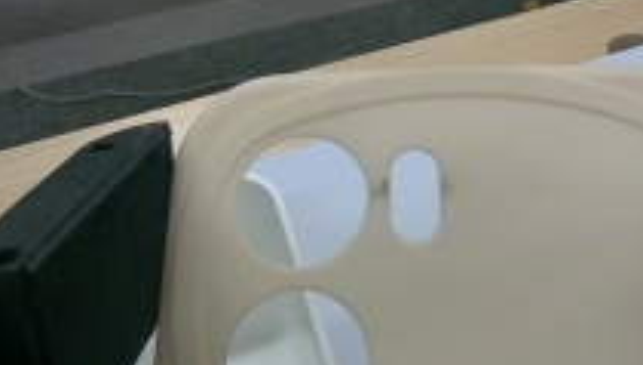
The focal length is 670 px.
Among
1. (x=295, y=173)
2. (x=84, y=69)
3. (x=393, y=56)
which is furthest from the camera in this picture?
(x=84, y=69)

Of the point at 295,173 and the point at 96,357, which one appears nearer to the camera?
the point at 96,357

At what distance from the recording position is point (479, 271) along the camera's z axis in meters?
0.087

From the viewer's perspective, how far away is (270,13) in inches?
67.52

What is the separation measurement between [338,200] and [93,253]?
291mm

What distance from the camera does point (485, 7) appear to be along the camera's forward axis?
1.645 m

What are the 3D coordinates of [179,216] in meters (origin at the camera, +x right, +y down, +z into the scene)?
(-0.019, 0.004, 0.093)

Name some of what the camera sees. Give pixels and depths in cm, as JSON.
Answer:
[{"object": "beige phone case", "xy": [466, 280], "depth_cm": 8.8}]

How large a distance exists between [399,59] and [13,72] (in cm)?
139.9

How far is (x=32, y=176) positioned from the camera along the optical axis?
1.421 feet

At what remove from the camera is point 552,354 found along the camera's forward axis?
0.085 metres

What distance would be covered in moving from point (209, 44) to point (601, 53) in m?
1.293

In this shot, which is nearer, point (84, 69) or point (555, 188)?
point (555, 188)

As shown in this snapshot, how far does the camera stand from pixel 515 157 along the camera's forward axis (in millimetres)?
88

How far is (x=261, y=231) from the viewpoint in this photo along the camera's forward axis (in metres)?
0.237

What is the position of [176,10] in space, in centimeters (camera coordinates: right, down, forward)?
(-38.3, -45.8, 177.3)

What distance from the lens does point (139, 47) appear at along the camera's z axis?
65.33 inches
